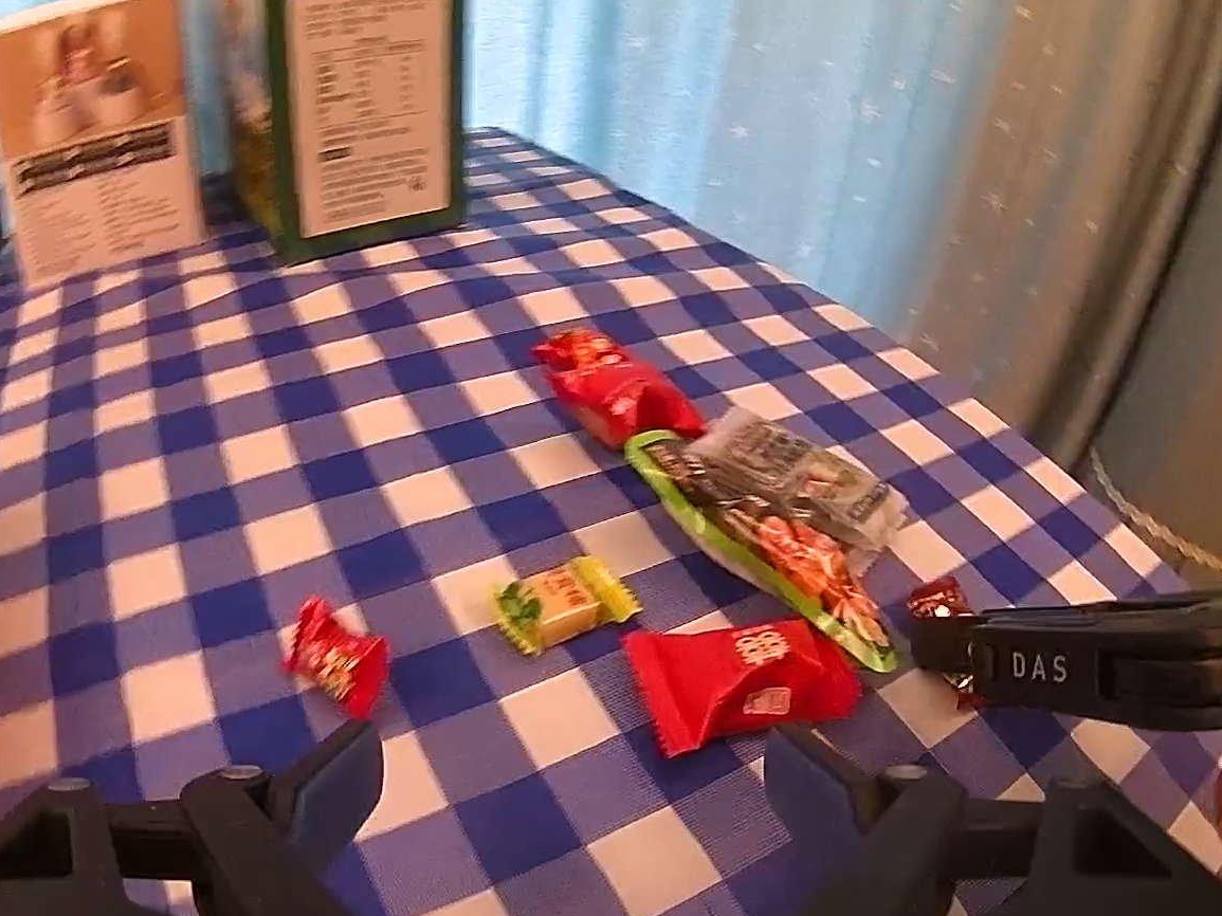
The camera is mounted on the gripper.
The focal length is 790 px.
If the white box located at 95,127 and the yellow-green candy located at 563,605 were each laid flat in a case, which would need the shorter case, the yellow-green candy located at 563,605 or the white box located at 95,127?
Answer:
The yellow-green candy
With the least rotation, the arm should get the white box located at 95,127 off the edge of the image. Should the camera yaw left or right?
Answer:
Right
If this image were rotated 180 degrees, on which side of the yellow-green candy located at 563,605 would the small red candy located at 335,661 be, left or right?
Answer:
Right
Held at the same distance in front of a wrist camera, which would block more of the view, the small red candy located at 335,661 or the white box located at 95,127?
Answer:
The white box
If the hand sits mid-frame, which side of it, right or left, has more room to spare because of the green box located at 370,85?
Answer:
Right
